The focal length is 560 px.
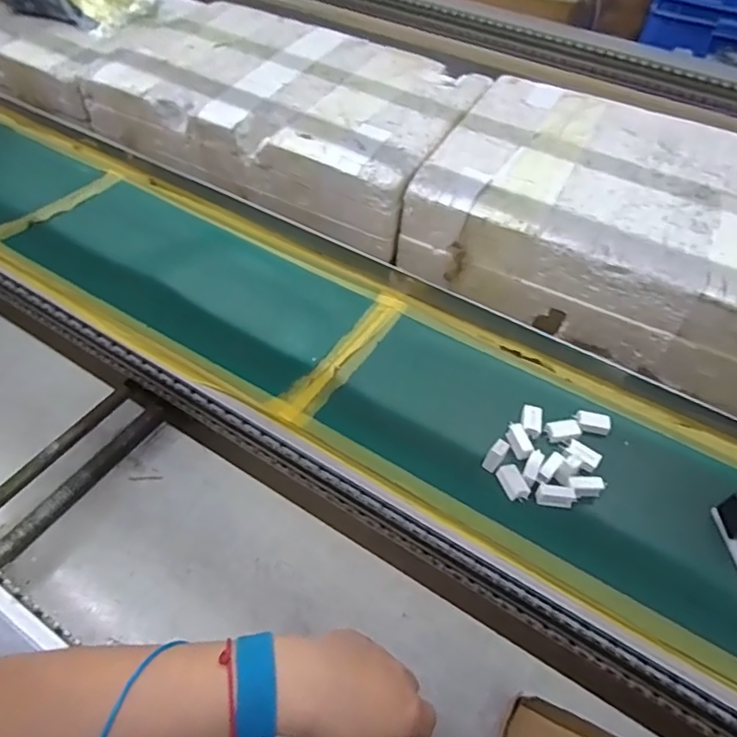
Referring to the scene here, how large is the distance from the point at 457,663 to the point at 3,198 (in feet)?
3.45

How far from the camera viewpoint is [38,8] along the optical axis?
0.81 meters

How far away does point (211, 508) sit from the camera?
1.715 ft

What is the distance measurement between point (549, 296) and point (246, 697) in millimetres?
455

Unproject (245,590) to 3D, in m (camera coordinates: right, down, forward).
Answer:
(-0.105, 0.188, 0.480)

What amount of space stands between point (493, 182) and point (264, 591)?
0.45 m

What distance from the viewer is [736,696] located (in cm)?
35.3

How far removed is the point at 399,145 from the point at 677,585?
0.49 metres

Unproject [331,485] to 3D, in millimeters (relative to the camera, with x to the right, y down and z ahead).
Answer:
(-29, 91, 440)

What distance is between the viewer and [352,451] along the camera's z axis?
44.9cm

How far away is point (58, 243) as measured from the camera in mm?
584

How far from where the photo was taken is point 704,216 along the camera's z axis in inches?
21.93

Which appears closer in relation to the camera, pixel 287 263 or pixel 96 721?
pixel 96 721

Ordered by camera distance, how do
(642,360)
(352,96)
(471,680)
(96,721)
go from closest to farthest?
(96,721)
(471,680)
(642,360)
(352,96)

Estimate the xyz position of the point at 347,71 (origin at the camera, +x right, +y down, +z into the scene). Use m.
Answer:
(-0.028, -0.386, 0.724)

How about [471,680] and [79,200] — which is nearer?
[471,680]

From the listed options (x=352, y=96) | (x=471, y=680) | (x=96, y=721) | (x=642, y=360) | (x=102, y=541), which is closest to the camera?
(x=96, y=721)

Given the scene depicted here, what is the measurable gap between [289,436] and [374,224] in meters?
0.28

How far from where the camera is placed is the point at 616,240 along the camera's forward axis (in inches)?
21.07

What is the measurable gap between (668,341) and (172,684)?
1.659 feet

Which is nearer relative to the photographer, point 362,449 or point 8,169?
point 362,449

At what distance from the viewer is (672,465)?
1.498 ft

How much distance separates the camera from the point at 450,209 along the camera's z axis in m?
0.57
